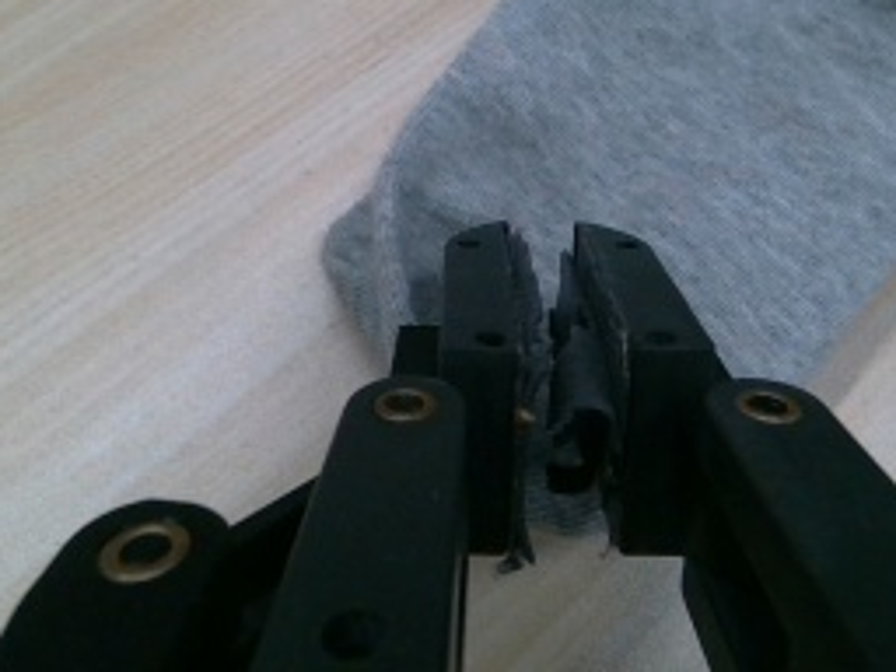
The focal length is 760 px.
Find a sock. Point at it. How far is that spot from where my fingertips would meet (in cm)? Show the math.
Where the fingertips would meet: pixel (540, 302), depth ≈ 11.4 cm
Sock: pixel (708, 96), depth ≈ 14.9 cm
Ahead = object depth − fingertip depth = 14.9 − 11.4 = 3.5 cm
Right of the fingertips ≈ 3.6 cm
Down from the fingertips ≈ -3.8 cm
Distance = √(ahead² + right² + down²) = √(3.5² + 3.6² + (-3.8)²) = 6.3 cm
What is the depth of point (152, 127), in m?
0.149
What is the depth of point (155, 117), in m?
0.150
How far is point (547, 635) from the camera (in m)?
0.109
